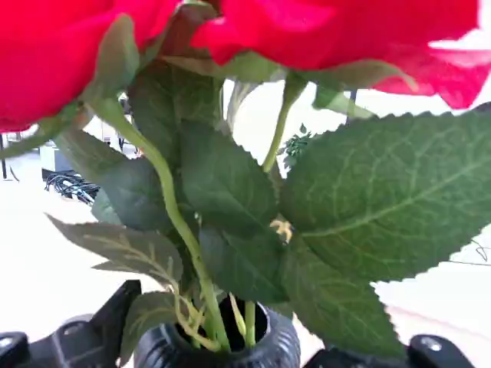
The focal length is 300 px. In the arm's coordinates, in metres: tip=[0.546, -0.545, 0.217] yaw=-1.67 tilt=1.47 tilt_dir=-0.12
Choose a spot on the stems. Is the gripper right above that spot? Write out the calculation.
Stems: at (198, 261)
Going straight down, the gripper lands at: (226, 329)
Error right in the picture: about -0.015 m
Error up in the picture: about -0.020 m (measured parallel to the ground, though from here the point appears above the landing spot)
Picture right, in the arm's axes = (cos(yaw), sin(yaw)) = (cos(-1.67), sin(-1.67)) = (-0.099, -0.995)
Picture up, in the arm's axes = (-sin(yaw), cos(yaw)) = (0.995, -0.099)
Move = error right * picture right + error up * picture up = -0.015 * (-0.099, -0.995) + (-0.020) * (0.995, -0.099) = (-0.018, 0.017) m
New position = tip + move = (0.546, -0.545) + (-0.018, 0.017) = (0.528, -0.528) m
Length of the move = sqrt((-0.018)^2 + 0.017^2) = 0.025 m
Lined up (within 0.02 m)? 0.025 >= 0.02, so no
